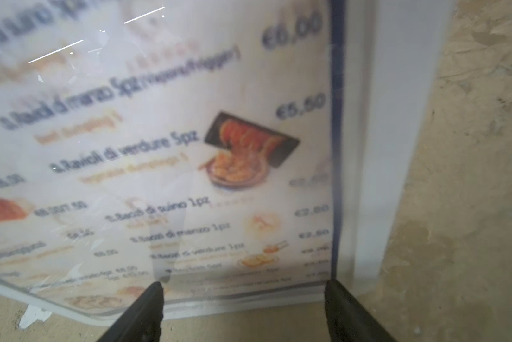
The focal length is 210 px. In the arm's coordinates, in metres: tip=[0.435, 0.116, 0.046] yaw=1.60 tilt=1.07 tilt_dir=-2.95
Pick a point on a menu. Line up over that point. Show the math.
Menu: at (137, 160)
Spot straight below the gripper: (258, 299)
Error right in the image ≈ -0.009 m
Error up in the image ≈ 0.023 m
Image right, in the arm's axes = (cos(yaw), sin(yaw)) = (cos(1.60), sin(1.60)) = (-0.029, 1.000)
Image up, in the arm's axes = (-sin(yaw), cos(yaw)) = (-1.000, -0.029)
Move = error right × image right + error up × image up = -0.009 × (-0.029, 1.000) + 0.023 × (-1.000, -0.029) = (-0.023, -0.010) m
Target = tip + move = (0.435, 0.116) + (-0.023, -0.010) = (0.412, 0.106) m
Length of the move = √((-0.023)² + (-0.010)²) = 0.025 m
Lined up already (within 0.02 m)? 0.025 ≥ 0.02, so no
